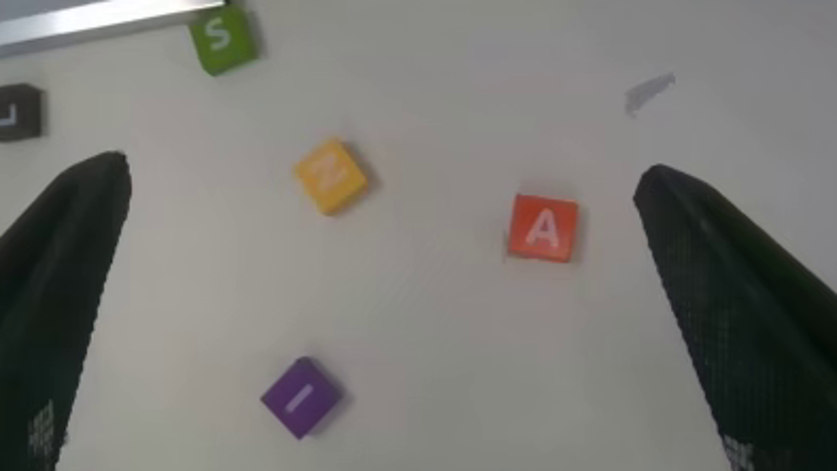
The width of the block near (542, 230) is 3.2 centimeters.
